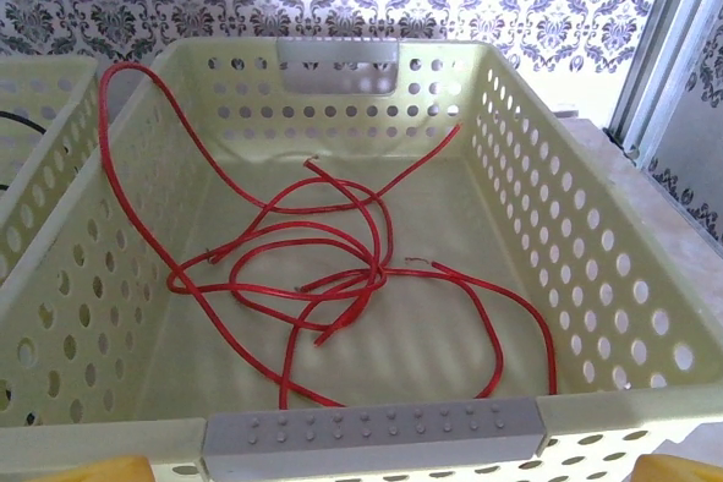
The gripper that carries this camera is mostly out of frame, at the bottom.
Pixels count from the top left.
left/right shift for the basket at column 115, row 360: Left: 112 millimetres.
the basket at column 115, row 360 offset from the gripper tips along pointing direction: 95 millimetres.
